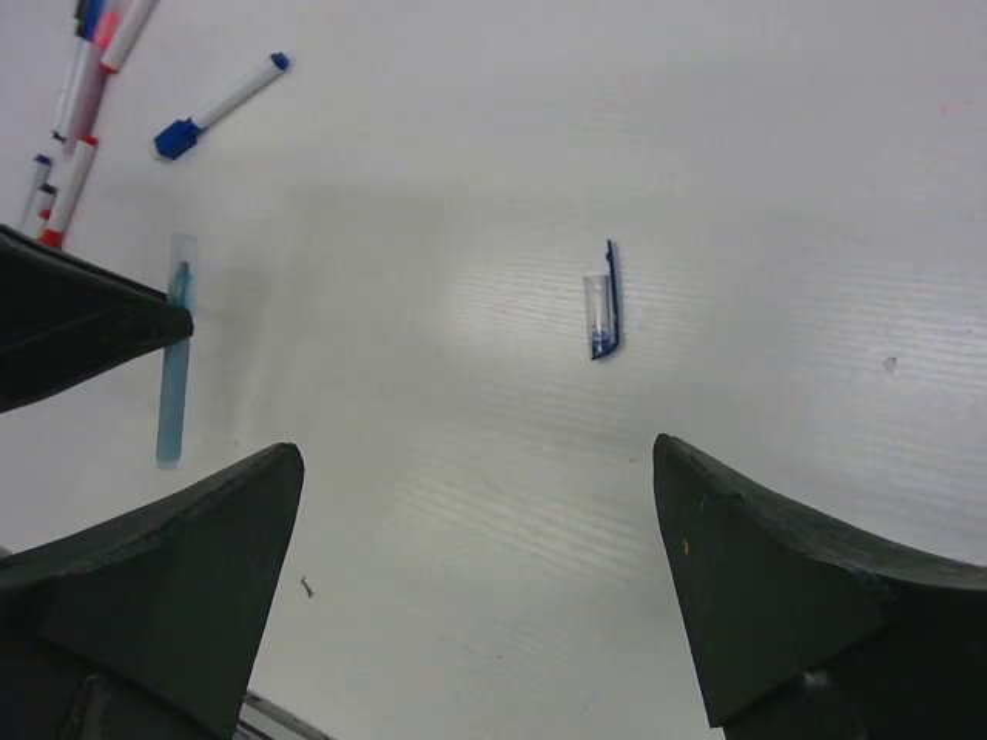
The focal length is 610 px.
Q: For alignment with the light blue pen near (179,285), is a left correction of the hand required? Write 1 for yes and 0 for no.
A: 1
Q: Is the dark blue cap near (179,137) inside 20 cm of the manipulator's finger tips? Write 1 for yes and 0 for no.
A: 0
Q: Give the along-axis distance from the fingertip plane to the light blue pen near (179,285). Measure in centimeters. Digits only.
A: 13.7
